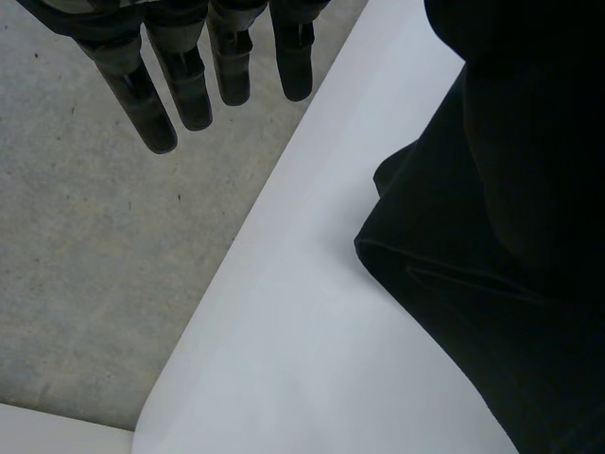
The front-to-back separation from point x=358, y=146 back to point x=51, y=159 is 4.9 inches.
